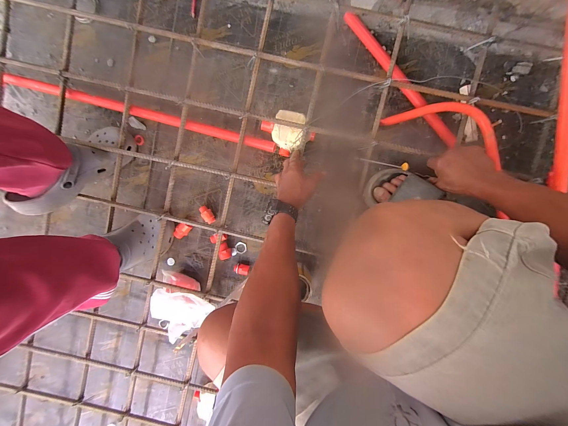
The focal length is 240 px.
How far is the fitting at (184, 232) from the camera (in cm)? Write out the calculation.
Edge pixels: (184, 223), (179, 239)
True size ~ 4.6 cm
Apparent size = sqrt((184 - 179)**2 + (239 - 223)**2) = 17 px
Depth = focal length * true size / apparent size = 240 * 4.6 / 17 = 64.9 cm
